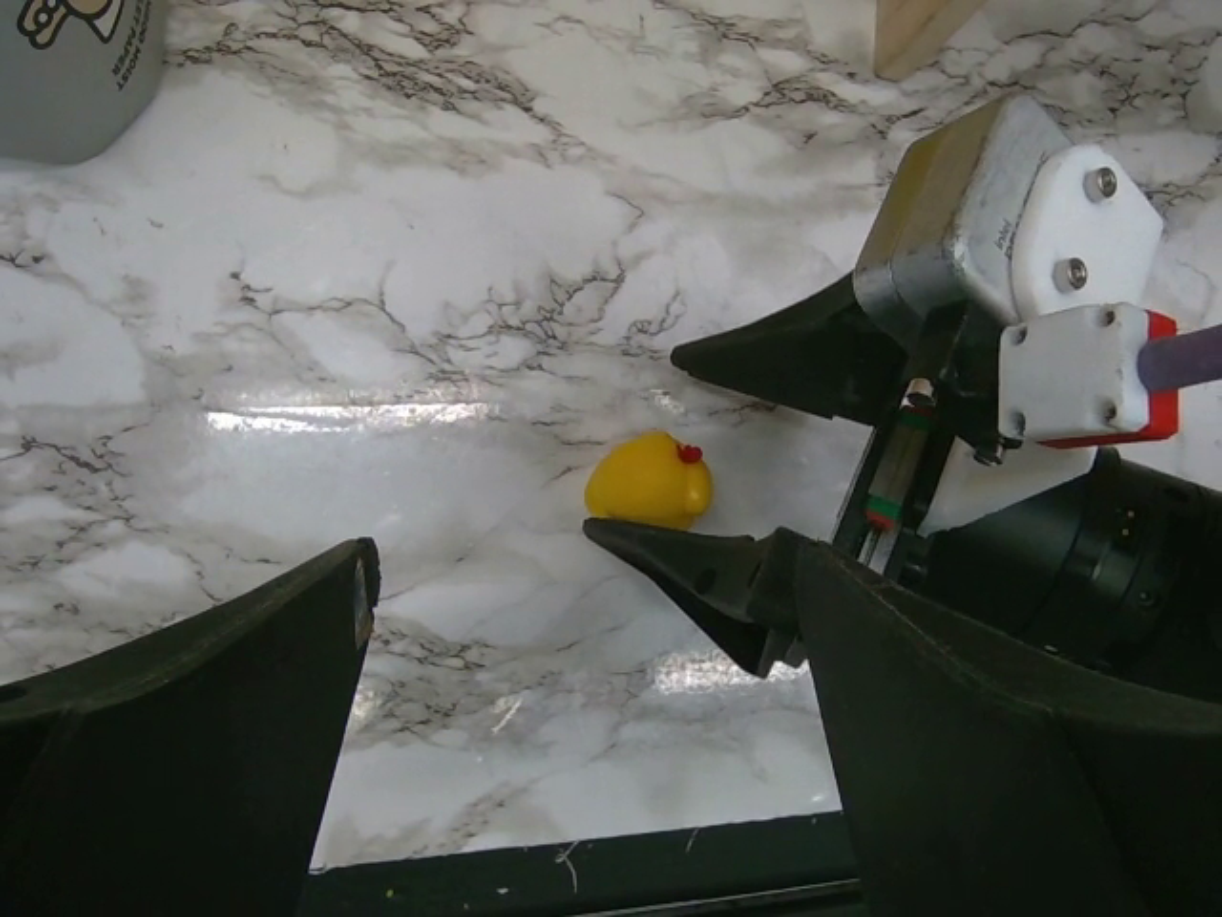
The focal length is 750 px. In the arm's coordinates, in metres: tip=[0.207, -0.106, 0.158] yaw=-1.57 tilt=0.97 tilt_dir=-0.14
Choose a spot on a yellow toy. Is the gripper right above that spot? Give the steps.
Yellow toy: at (655, 478)
Spot straight below the gripper: (527, 546)
Gap right in the picture ≈ 0.038 m
Gap up in the picture ≈ 0.023 m
Picture right, in the arm's axes = (cos(yaw), sin(yaw)) = (cos(-1.57), sin(-1.57)) = (0.001, -1.000)
Picture up, in the arm's axes = (-sin(yaw), cos(yaw)) = (1.000, 0.001)
Move = gap right × picture right + gap up × picture up = 0.038 × (0.001, -1.000) + 0.023 × (1.000, 0.001) = (0.023, -0.038) m
Target = tip + move = (0.207, -0.106) + (0.023, -0.038) = (0.230, -0.144) m
Length of the move = √(0.023² + (-0.038)²) = 0.044 m
Lined up (within 0.02 m)? 0.044 ≥ 0.02, so no
